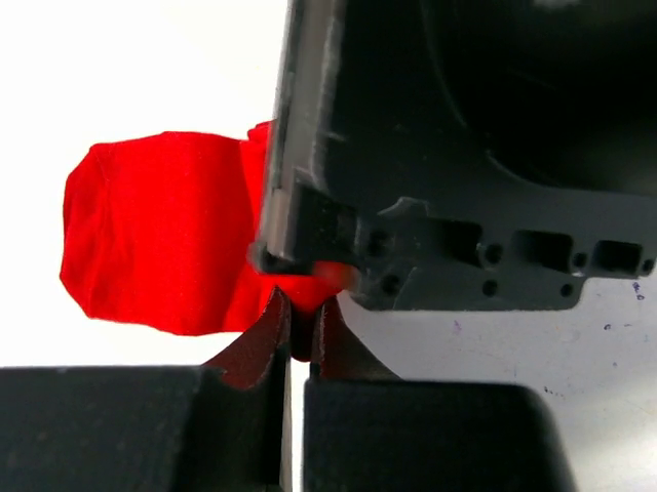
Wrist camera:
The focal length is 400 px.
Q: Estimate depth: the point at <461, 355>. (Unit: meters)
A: roughly 0.151 meters
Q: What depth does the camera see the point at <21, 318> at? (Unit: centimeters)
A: roughly 19.4 centimeters
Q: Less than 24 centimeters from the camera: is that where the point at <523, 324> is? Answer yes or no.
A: yes
